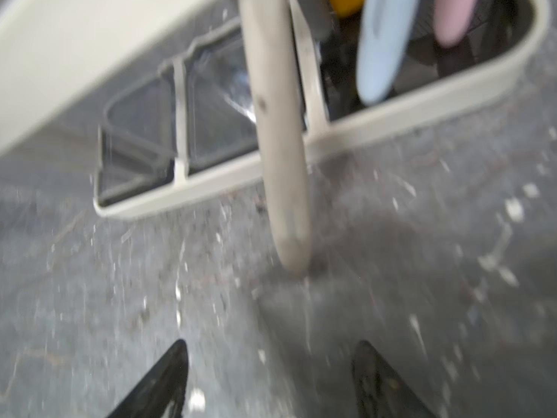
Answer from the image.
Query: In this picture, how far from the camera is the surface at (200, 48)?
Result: That's 0.168 m.
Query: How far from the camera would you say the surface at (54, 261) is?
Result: About 0.212 m from the camera.
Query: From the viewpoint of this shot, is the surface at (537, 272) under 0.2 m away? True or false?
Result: true
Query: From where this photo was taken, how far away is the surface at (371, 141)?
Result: Estimated at 0.109 m.
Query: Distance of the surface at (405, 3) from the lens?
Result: Looks like 0.072 m.
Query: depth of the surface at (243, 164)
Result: Close to 0.120 m.
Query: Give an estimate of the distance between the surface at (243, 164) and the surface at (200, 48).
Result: Best guess: 0.100 m.
